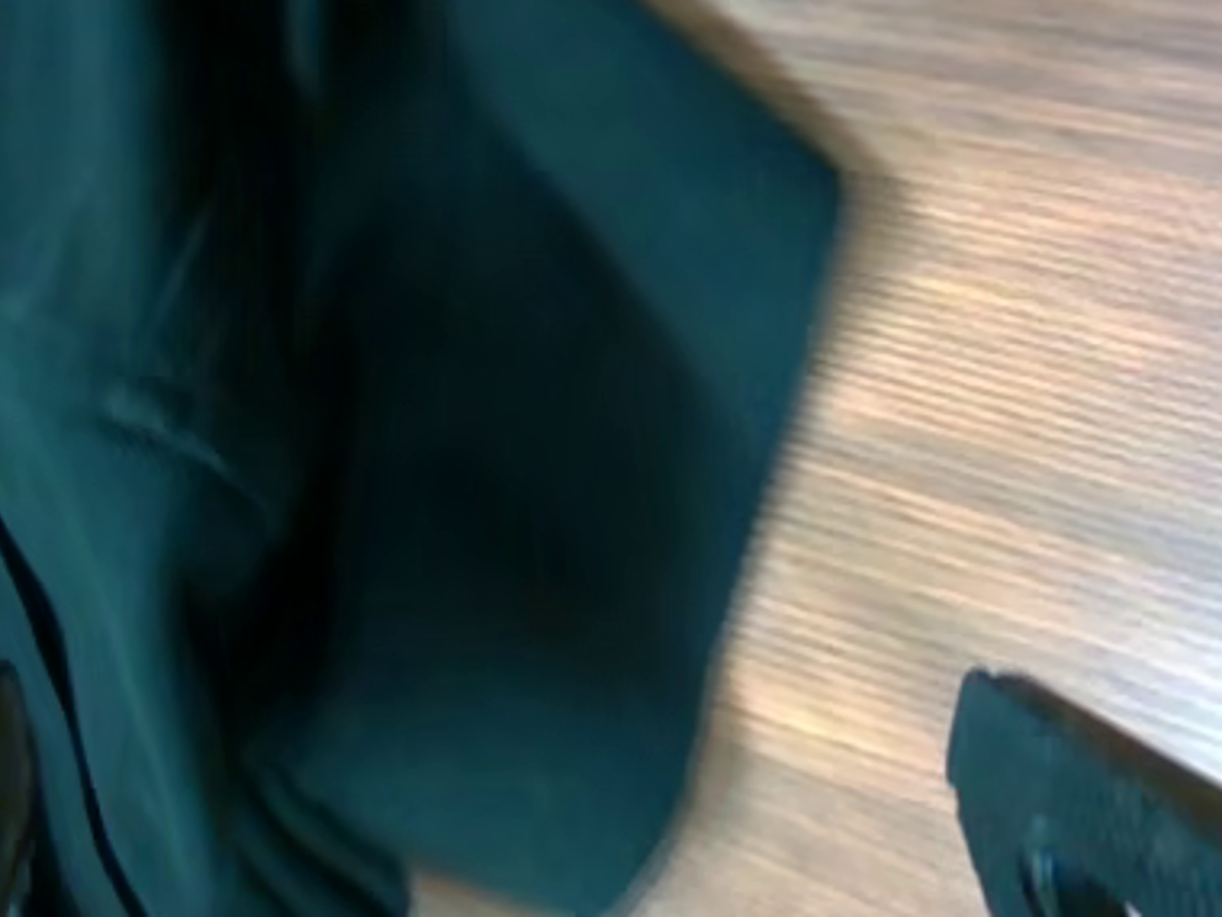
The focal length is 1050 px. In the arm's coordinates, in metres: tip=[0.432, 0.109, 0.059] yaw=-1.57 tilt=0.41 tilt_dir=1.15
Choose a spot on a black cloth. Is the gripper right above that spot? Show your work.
Black cloth: pixel (162, 259)
Going straight down, the gripper lands at: (689, 454)
Gap right in the picture ~ -0.071 m
Gap up in the picture ~ 0.030 m
Picture right, in the arm's axes = (cos(yaw), sin(yaw)) = (cos(-1.57), sin(-1.57)) = (0.001, -1.000)
Picture up, in the arm's axes = (-sin(yaw), cos(yaw)) = (1.000, 0.001)
Move = gap right * picture right + gap up * picture up = -0.071 * (0.001, -1.000) + 0.030 * (1.000, 0.001) = (0.030, 0.071) m
Goal = tip + move = (0.432, 0.109) + (0.030, 0.071) = (0.462, 0.180) m
Distance to move = sqrt(0.030**2 + 0.071**2) = 0.077 m
Lined up (within 0.02 m)? 0.077 >= 0.02, so no
